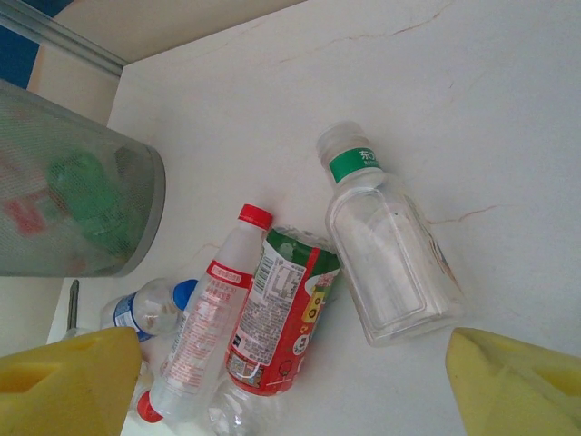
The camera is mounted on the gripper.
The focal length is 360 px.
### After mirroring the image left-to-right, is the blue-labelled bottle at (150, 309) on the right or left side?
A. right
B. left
A.

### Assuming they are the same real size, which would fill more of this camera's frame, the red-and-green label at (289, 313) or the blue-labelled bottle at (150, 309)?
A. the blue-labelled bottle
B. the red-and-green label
B.

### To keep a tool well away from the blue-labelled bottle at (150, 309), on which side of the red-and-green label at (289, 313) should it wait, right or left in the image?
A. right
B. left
A.

